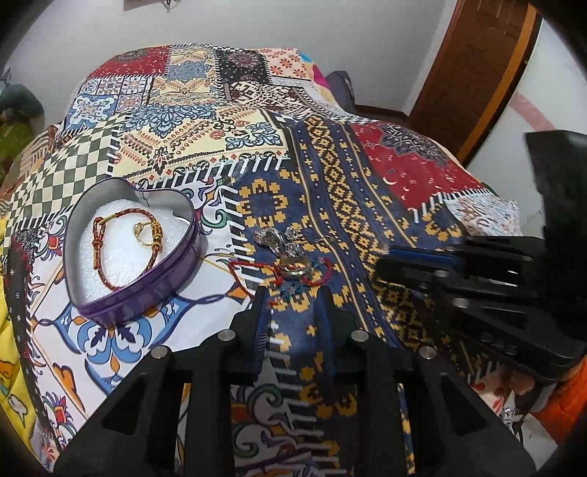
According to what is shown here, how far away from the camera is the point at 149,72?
37.3cm

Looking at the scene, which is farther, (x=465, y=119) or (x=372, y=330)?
(x=465, y=119)

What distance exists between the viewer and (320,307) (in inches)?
3.94

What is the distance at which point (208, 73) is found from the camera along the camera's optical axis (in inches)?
16.92

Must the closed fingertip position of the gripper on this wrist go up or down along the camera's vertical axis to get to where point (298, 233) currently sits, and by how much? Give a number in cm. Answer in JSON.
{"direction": "up", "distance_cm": 3.7}

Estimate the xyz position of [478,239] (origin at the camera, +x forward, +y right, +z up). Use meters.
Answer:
(0.127, 0.137, -0.002)

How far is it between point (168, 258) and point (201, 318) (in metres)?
0.041

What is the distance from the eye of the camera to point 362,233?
19.2 cm

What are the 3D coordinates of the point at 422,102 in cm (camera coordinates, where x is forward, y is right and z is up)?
(153.6, 115.0, 120.6)

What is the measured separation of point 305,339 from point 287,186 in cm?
12.1

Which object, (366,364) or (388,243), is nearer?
(366,364)

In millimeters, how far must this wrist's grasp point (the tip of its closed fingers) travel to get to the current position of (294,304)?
10

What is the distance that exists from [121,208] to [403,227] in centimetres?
22.7

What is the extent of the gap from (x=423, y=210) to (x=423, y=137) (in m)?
0.168

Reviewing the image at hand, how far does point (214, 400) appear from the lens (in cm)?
4.7

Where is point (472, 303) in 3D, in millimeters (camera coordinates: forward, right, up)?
(78, 84, -32)

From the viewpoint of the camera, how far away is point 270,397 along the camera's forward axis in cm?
10.0

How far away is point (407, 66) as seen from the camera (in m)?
1.334

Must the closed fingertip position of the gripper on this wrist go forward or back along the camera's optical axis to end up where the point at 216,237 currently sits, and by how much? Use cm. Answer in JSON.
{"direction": "forward", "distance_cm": 3.0}

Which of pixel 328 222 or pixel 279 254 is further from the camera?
pixel 328 222

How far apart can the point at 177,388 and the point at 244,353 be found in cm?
2.9

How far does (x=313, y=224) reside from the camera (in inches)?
7.47

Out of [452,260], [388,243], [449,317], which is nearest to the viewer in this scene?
[449,317]

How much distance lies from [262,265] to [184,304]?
0.190 ft

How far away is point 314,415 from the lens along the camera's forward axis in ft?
0.300

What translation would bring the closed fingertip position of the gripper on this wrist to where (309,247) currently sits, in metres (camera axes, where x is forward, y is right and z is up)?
(0.037, 0.011, 0.026)

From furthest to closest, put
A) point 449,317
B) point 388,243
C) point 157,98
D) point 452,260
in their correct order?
point 157,98
point 388,243
point 452,260
point 449,317
